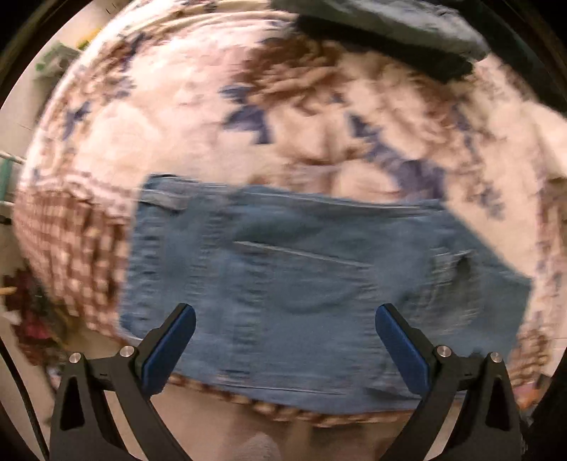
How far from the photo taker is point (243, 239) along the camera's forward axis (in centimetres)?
24.9

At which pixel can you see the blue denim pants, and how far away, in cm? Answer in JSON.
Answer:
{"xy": [301, 283], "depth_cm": 25.0}

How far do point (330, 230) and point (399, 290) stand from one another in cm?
12.0

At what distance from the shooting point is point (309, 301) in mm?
249

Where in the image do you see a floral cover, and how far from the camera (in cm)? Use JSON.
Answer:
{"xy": [198, 117], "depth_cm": 27.1}

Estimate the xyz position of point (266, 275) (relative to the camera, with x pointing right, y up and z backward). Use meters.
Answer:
(-0.022, -0.041, -0.251)

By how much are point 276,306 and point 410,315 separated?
0.180 metres

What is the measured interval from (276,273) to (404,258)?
166 millimetres

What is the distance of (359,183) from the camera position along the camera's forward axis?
0.881 feet

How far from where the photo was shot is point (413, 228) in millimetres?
255

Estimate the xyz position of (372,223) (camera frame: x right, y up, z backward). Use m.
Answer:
(0.107, 0.020, -0.254)

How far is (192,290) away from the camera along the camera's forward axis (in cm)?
24.4

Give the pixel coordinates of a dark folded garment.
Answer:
[383,32]

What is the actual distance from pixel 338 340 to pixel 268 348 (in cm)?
8.6

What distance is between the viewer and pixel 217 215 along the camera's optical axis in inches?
9.72

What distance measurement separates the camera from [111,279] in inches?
9.87

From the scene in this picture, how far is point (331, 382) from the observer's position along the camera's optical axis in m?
0.237
